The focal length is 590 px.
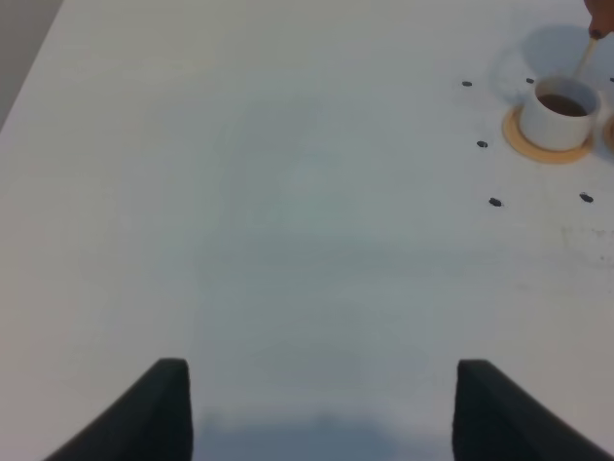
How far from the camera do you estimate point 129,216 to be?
406 millimetres

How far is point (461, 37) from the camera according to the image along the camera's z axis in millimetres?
528

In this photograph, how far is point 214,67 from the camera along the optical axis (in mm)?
508

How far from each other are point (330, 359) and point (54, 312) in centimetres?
16.8

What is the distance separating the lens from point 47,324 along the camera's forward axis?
13.97 inches

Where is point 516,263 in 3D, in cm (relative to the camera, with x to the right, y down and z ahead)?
(13.3, 2.1, 37.7)

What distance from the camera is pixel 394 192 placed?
417 mm

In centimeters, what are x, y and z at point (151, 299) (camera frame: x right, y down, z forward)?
(-9.6, 4.2, 36.5)

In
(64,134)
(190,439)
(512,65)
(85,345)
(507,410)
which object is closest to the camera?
(507,410)

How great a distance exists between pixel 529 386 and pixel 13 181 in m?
0.37

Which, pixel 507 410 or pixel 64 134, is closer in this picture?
pixel 507 410

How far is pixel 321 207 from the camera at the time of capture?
40.9 centimetres

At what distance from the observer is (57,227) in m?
0.40

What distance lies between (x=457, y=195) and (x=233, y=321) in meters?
0.18

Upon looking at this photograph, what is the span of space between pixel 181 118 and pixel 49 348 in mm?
205

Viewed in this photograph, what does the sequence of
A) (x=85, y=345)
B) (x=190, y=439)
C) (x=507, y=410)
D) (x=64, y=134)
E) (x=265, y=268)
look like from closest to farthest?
(x=507, y=410), (x=190, y=439), (x=85, y=345), (x=265, y=268), (x=64, y=134)

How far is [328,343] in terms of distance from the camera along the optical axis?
34.5 cm

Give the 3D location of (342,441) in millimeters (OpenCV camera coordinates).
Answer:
(18, 110, 310)

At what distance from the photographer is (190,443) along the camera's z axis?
0.12 meters

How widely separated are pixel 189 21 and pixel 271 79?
0.378ft

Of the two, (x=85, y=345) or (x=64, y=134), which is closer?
(x=85, y=345)

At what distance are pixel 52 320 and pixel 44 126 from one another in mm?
179

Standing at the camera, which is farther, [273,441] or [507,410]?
[273,441]
